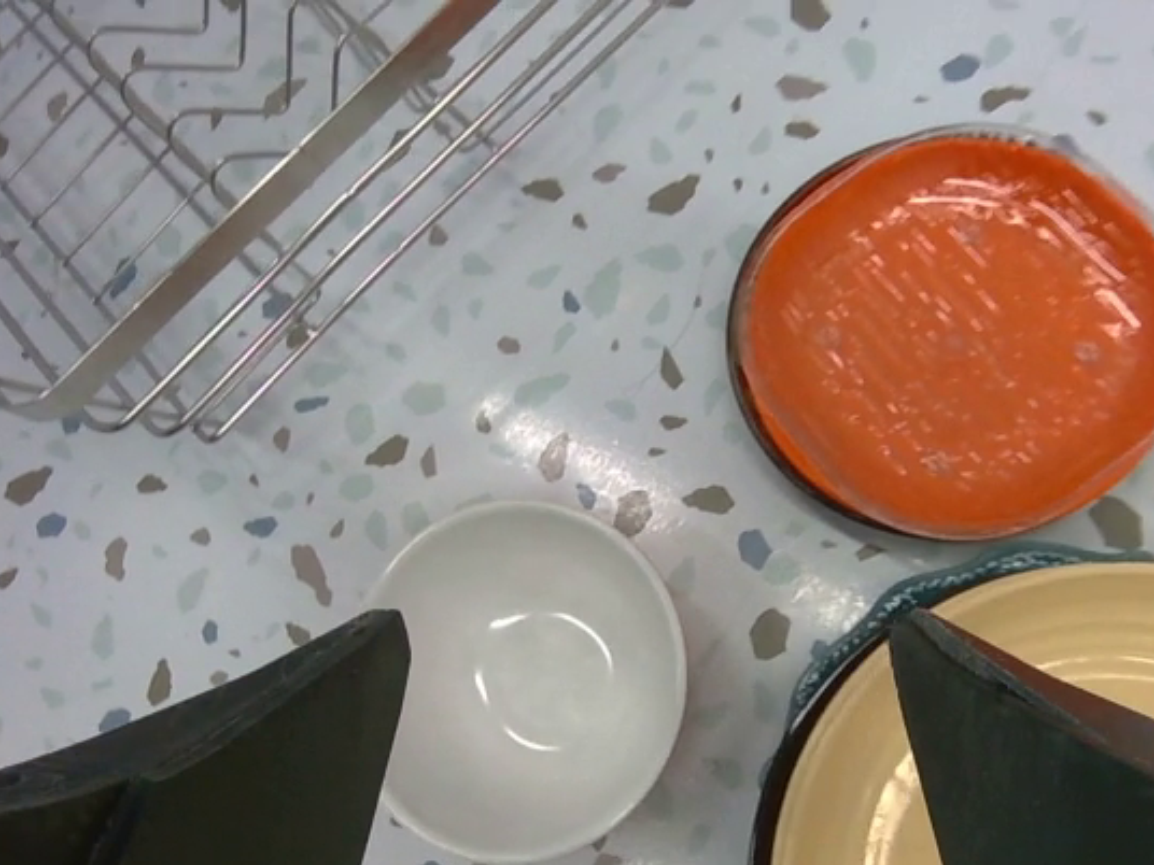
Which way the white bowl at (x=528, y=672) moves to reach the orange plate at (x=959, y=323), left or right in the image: right.
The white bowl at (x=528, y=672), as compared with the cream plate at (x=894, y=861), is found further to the left in the image.
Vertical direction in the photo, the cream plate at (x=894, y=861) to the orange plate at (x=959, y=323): up.
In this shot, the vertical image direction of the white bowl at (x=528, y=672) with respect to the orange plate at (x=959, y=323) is down.
